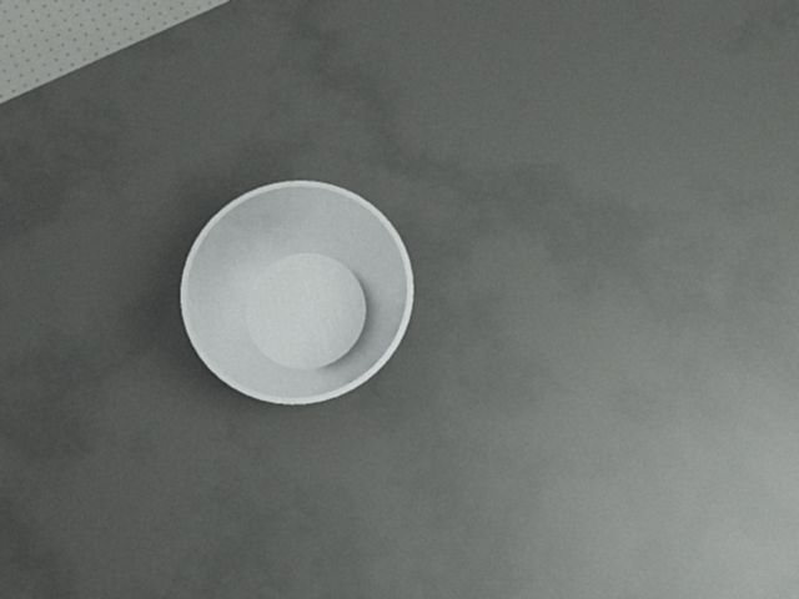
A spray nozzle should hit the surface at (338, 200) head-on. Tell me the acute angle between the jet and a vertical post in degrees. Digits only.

65

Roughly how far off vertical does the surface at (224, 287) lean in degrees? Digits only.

28

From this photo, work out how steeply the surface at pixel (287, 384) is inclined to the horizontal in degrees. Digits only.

62

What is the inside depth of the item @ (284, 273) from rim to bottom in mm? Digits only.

34

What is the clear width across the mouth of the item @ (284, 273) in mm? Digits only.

86

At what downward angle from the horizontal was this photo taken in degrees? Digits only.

75

